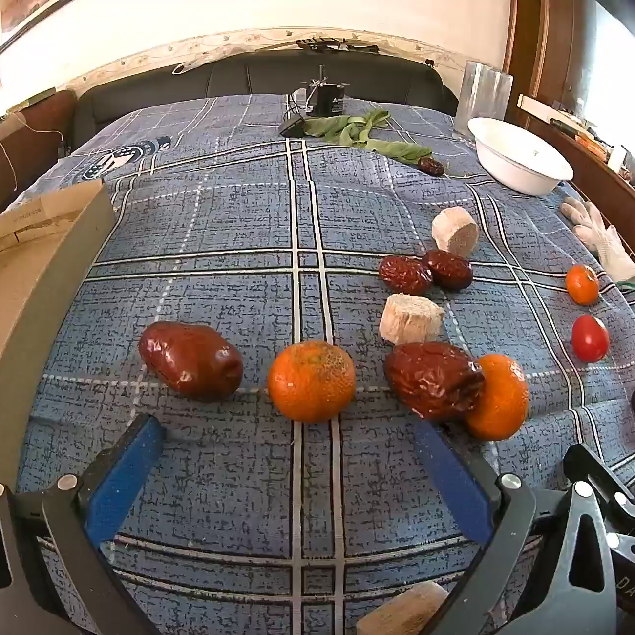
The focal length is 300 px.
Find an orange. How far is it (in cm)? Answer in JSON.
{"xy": [311, 380], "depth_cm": 9.8}
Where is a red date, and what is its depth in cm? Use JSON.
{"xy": [403, 274], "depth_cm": 14.6}
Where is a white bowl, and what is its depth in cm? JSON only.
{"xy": [517, 157], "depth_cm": 27.0}
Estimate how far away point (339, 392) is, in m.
0.099
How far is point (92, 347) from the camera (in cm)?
13.3
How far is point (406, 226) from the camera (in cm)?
19.1
